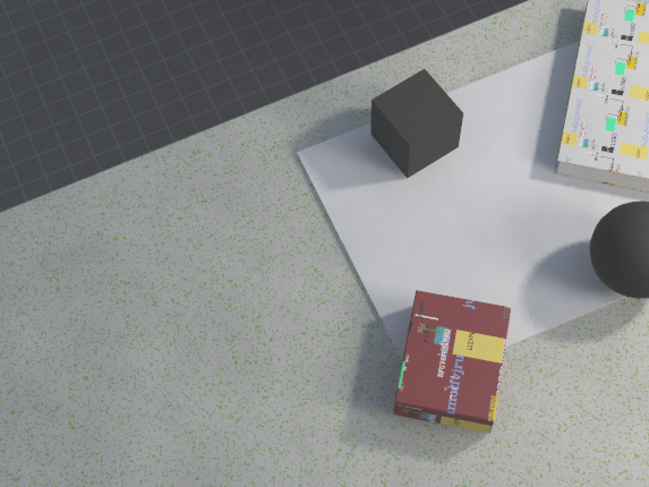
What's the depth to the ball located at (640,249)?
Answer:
around 78.2 centimetres
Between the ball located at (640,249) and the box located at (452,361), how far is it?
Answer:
around 14.3 centimetres
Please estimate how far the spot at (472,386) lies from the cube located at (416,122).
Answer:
around 19.5 centimetres
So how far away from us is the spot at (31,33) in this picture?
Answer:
around 197.5 centimetres
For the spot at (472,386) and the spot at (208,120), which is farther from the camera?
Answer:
the spot at (208,120)
